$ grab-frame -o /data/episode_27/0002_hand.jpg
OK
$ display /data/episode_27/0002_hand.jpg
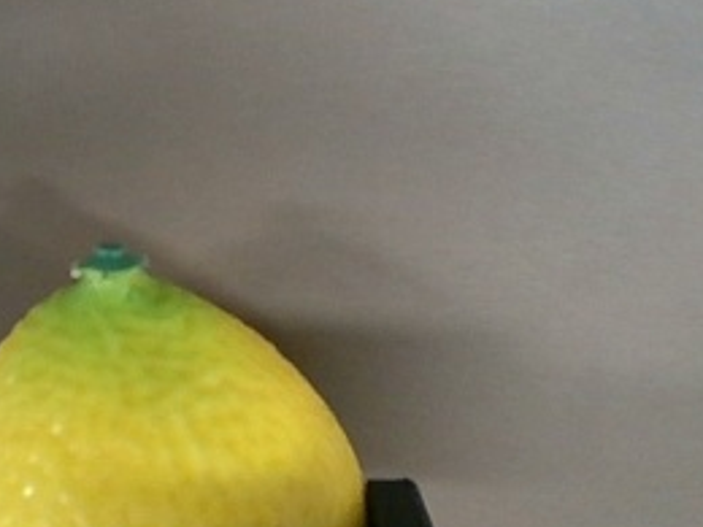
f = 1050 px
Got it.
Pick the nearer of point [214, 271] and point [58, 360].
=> point [58, 360]
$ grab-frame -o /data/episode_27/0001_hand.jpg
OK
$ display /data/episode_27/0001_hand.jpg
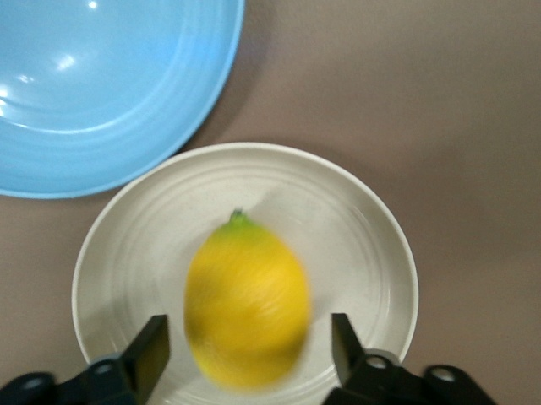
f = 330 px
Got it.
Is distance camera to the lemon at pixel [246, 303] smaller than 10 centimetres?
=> no
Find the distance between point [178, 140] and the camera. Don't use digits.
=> seventeen centimetres
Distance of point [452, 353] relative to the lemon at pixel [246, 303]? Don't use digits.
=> seventeen centimetres
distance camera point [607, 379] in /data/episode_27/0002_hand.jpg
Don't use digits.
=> eighteen centimetres
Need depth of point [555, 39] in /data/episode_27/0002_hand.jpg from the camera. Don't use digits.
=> fifteen centimetres
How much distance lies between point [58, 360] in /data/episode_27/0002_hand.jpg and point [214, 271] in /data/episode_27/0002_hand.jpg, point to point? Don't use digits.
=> four centimetres
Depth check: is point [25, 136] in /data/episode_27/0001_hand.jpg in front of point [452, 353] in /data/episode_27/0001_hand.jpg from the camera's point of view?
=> yes
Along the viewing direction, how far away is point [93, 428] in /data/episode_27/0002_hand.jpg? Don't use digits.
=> thirteen centimetres
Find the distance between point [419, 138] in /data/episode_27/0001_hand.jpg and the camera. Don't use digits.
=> nineteen centimetres
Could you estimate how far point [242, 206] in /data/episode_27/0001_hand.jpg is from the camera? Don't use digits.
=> nineteen centimetres
